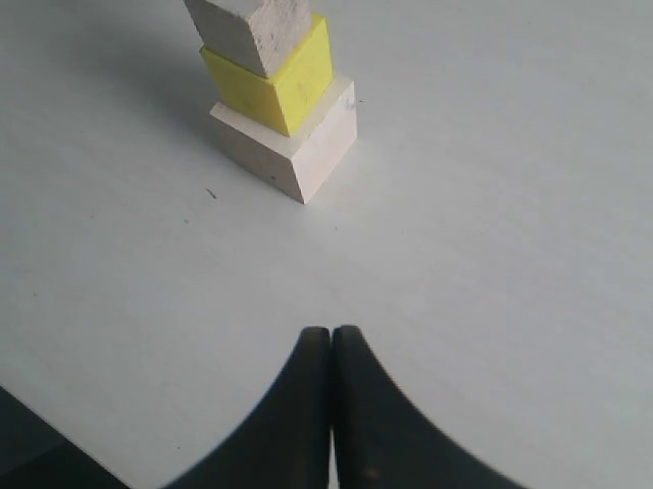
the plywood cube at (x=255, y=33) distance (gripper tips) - 0.212 metres
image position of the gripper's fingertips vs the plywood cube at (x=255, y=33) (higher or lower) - lower
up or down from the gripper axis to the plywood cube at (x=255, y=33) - up
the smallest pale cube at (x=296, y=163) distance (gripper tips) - 0.260 metres
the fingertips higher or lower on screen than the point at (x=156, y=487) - higher
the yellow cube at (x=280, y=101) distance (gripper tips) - 0.235 metres
